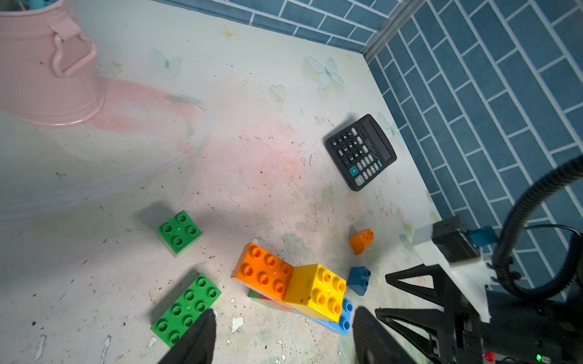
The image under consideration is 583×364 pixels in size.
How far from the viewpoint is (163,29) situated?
12.78 inches

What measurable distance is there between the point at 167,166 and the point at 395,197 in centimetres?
47.2

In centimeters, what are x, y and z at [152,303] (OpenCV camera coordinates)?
(-13.9, 10.6, 21.5)

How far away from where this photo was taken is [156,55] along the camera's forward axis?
0.305 metres

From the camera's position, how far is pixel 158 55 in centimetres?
30.7

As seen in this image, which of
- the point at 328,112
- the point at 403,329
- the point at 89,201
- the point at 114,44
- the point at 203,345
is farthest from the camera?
the point at 328,112

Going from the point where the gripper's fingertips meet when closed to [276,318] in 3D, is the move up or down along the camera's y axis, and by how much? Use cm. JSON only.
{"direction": "down", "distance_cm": 10.1}

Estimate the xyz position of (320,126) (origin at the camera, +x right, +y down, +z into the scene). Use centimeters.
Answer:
(7.7, -13.6, 43.5)

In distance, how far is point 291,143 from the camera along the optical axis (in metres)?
0.380

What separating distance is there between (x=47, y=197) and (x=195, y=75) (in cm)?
23.9

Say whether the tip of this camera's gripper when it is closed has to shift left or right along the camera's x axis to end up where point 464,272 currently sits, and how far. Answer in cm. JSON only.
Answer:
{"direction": "right", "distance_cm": 17.3}

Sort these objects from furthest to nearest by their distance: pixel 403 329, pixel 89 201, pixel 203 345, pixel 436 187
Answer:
pixel 436 187
pixel 403 329
pixel 89 201
pixel 203 345

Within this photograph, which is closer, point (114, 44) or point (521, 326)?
point (521, 326)

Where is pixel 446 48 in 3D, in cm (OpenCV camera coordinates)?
(42.3, -35.9, 53.4)

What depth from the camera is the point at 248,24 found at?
0.452 metres

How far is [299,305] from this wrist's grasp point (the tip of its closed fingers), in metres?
0.075

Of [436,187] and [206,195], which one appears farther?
[436,187]

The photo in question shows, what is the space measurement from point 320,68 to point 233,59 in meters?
0.230

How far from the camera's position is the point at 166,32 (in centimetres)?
32.7

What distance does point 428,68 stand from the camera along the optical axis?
0.574 m

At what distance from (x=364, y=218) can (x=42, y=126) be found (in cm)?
47.3

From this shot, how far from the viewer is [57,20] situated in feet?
0.525

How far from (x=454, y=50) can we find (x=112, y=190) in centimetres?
77.3

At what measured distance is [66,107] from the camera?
0.695 feet

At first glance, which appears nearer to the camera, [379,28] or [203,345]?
[203,345]

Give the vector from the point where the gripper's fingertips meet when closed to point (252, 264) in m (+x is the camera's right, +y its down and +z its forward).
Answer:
(-0.028, 0.006, 0.084)

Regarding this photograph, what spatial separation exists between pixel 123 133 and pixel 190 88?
118mm
